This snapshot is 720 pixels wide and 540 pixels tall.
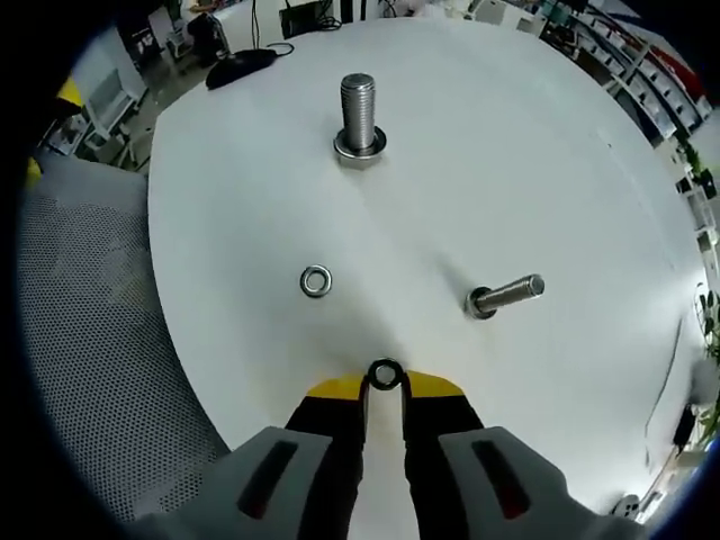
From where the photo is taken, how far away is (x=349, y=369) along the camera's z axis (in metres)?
0.13

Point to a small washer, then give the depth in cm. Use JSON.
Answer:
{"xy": [386, 375], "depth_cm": 12.6}

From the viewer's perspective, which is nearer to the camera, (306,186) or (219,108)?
(306,186)

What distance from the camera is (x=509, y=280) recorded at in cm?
14.6

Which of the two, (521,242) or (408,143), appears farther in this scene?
(408,143)

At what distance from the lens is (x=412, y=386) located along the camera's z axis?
91mm

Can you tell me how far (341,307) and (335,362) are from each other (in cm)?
3.4

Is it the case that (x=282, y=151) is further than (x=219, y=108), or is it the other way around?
(x=219, y=108)

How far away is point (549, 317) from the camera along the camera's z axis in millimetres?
138

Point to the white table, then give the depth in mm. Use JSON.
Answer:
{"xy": [541, 146], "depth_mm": 188}

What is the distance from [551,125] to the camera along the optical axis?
0.20 meters

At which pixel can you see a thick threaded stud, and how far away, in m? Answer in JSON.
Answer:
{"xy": [358, 110], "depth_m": 0.117}

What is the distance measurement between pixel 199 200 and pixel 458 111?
0.26m

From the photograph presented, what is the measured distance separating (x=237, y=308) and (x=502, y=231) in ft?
0.64

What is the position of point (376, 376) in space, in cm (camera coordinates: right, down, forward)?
(0.2, 6.1, 12.5)

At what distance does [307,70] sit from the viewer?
0.21 meters

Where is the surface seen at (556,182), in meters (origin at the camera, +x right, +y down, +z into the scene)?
(0.186, -0.087, 0.174)

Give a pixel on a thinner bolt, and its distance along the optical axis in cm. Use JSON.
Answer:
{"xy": [507, 296], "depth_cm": 10.0}

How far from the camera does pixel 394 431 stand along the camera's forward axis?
119mm

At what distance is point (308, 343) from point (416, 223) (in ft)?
0.34

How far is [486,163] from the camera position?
0.17m
